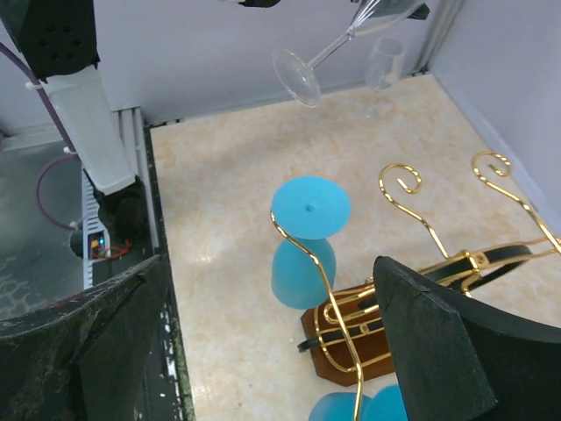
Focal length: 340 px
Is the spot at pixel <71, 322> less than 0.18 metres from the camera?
yes

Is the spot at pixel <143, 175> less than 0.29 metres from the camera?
no

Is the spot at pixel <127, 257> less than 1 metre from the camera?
yes

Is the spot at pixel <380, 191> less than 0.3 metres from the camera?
no

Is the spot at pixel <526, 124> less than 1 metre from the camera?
yes

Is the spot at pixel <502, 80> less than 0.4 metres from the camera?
no

